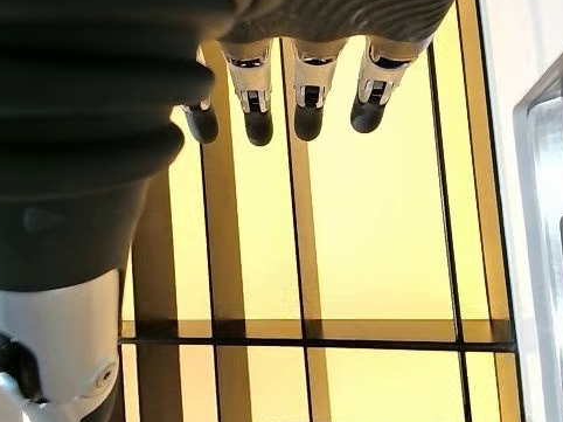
larger camera distance the point at (19, 212) or the point at (405, 26) = point at (405, 26)
the point at (6, 64) camera range (cm) = 4
direct distance the point at (236, 4)–the point at (97, 406) (cm) = 8
the point at (106, 254) camera depth (cm) = 6
estimated depth of the point at (97, 406) (cm) = 7
